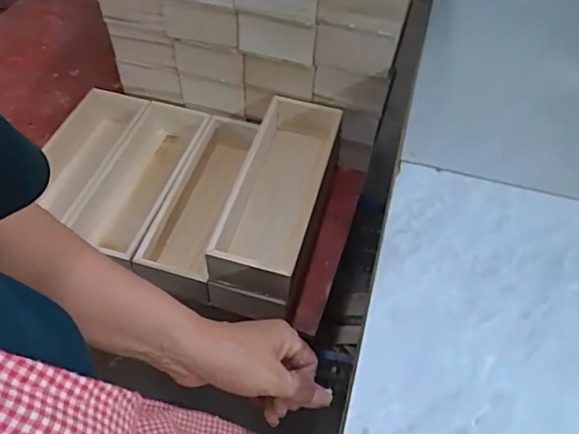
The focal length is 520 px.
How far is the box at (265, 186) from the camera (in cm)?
68.9
